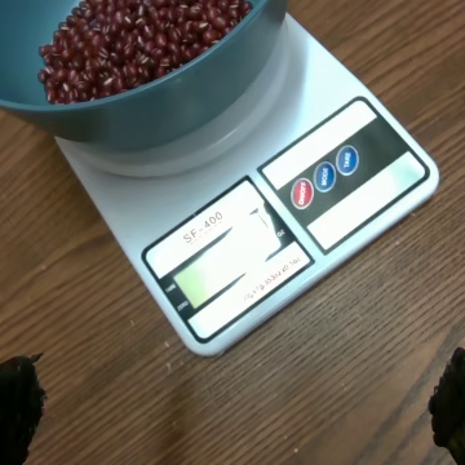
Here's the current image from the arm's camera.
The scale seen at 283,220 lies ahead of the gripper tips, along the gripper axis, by 118 millimeters.
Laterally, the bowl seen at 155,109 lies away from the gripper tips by 32 millimeters to the left.
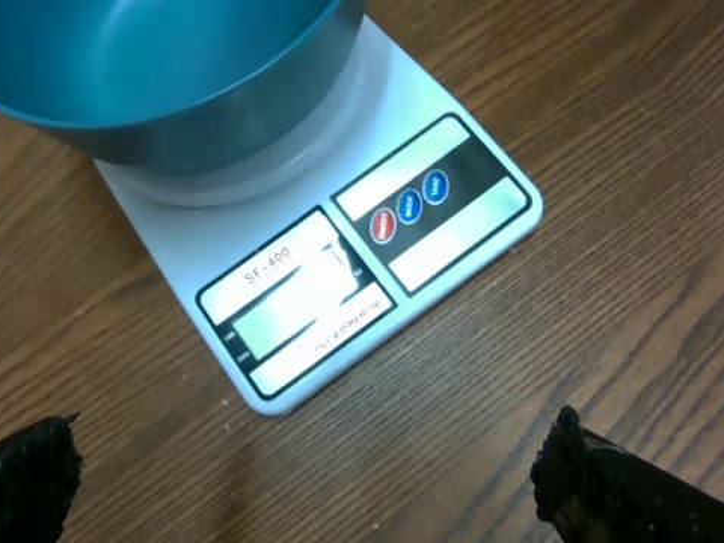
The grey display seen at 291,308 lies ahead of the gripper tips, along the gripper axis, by 107 millimeters.
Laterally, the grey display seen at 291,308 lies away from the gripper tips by 10 millimeters to the left.
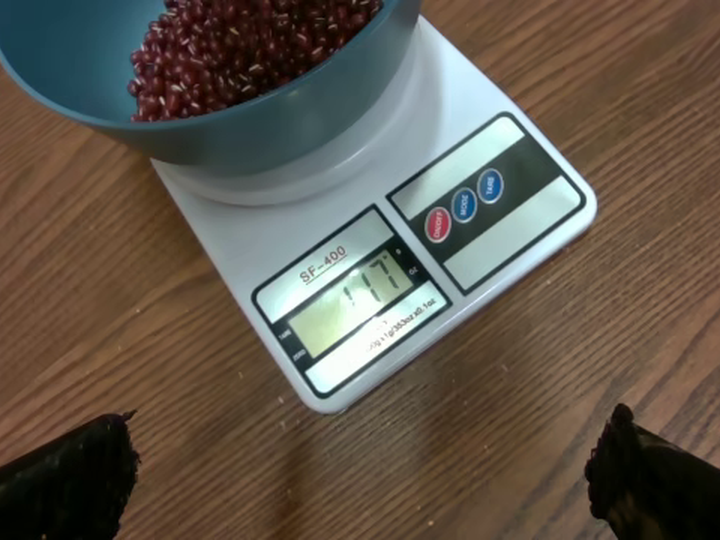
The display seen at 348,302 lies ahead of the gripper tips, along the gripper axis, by 108 millimeters.
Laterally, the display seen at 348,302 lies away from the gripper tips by 9 millimeters to the left.
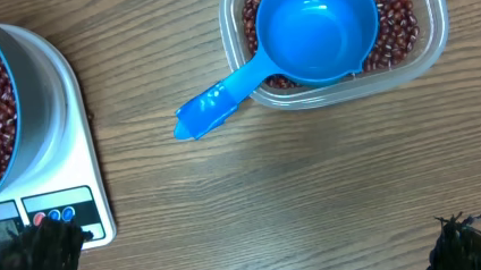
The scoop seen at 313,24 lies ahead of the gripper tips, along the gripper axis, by 236 millimeters.
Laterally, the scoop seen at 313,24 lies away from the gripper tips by 44 millimeters to the right.
